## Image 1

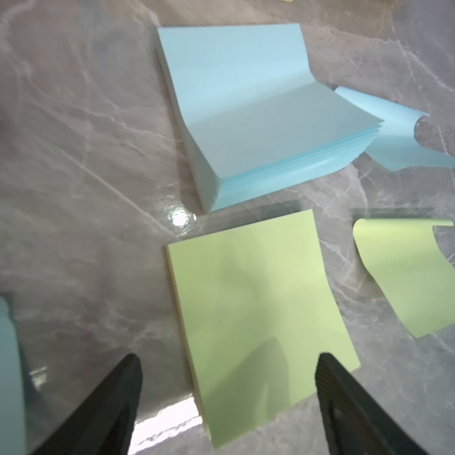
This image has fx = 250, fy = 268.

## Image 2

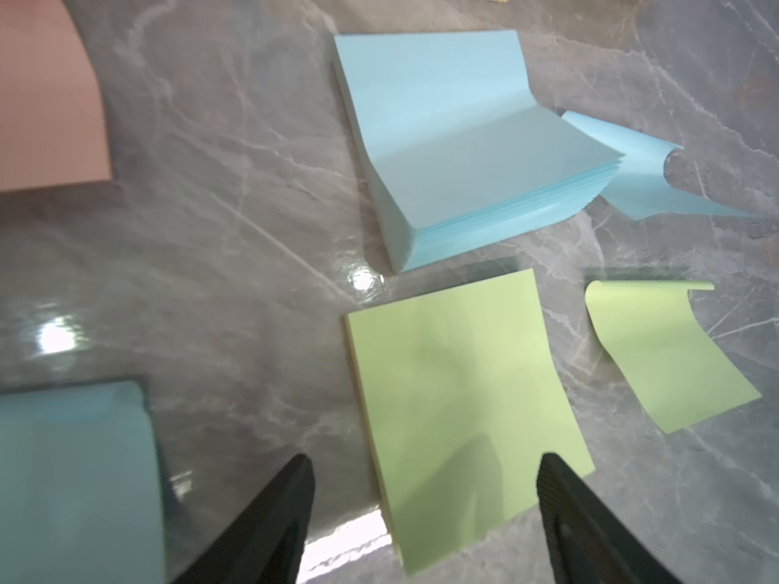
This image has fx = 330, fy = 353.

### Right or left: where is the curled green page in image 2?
right

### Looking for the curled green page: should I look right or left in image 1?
right

